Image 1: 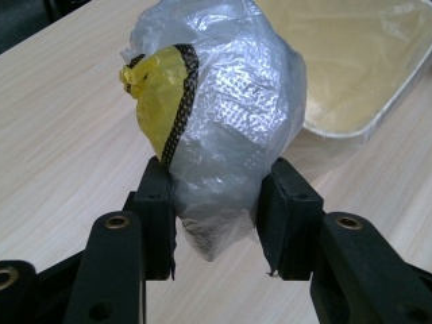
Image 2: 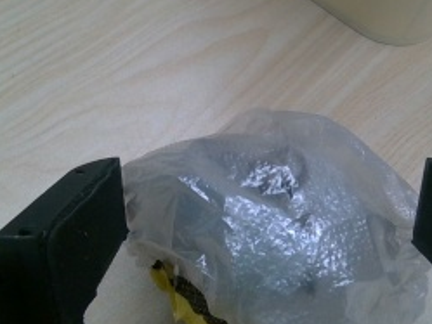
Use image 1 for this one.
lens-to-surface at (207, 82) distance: 82 millimeters.
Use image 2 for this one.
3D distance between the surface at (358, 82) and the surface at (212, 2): 81 millimeters.
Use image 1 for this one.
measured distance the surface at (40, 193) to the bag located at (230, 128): 274 millimeters.
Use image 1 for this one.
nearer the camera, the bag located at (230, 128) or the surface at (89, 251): The surface at (89, 251).
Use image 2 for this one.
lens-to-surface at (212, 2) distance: 184 millimeters.
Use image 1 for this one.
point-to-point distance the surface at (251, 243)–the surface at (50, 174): 217 millimeters.
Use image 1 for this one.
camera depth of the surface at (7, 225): 265 millimeters.
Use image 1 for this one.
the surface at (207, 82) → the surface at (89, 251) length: 53 millimeters.
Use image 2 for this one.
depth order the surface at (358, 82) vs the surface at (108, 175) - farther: The surface at (358, 82).
